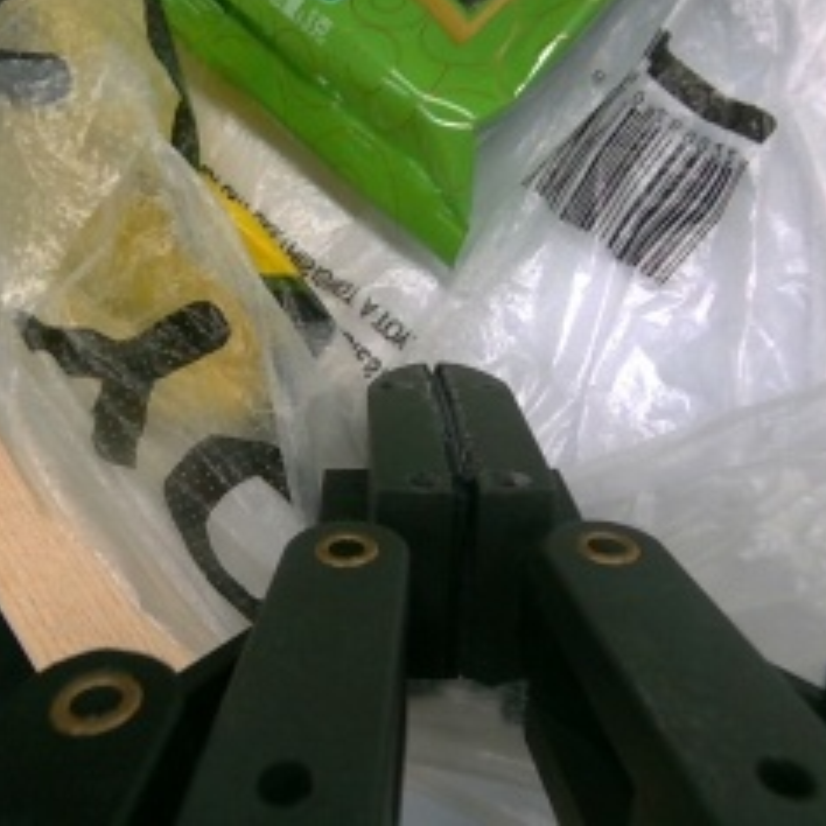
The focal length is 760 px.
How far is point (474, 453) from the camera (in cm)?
8.2
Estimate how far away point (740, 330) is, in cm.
10.4
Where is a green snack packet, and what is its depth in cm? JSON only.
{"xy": [386, 68], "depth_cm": 10.7}
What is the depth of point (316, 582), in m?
0.07
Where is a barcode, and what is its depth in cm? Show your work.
Location: (638, 180)
Edge pixels: (579, 131), (709, 232)
Span in the image = sqrt((709 - 579)^2 + (232 - 131)^2) = 165 px
Real span ≈ 2.4 cm
Distance from the camera = focal length * real span / span in the image = 760 * 2.4 / 165 = 11.1 cm
